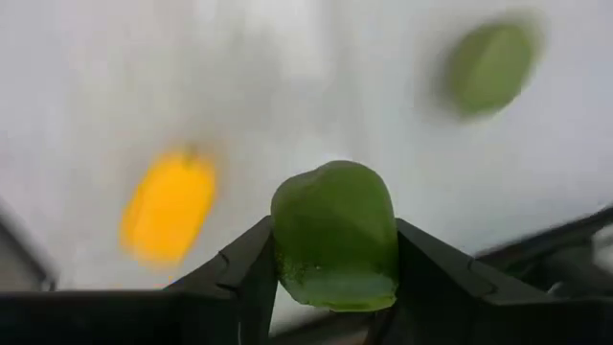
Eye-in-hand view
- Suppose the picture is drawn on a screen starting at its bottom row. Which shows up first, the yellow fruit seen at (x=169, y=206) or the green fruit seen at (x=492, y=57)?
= the yellow fruit
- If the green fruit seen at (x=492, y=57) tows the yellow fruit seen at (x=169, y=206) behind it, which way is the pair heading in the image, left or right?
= right
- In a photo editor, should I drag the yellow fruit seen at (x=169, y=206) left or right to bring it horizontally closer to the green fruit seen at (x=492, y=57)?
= right
